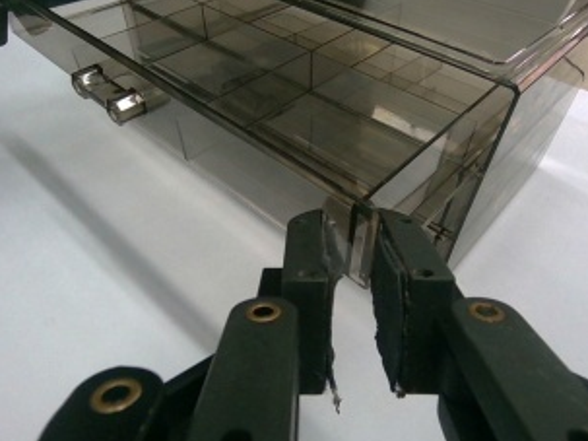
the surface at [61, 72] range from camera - 13 inches
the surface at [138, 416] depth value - 2 inches
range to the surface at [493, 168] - 6 inches
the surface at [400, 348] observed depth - 3 inches
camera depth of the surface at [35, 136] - 11 inches
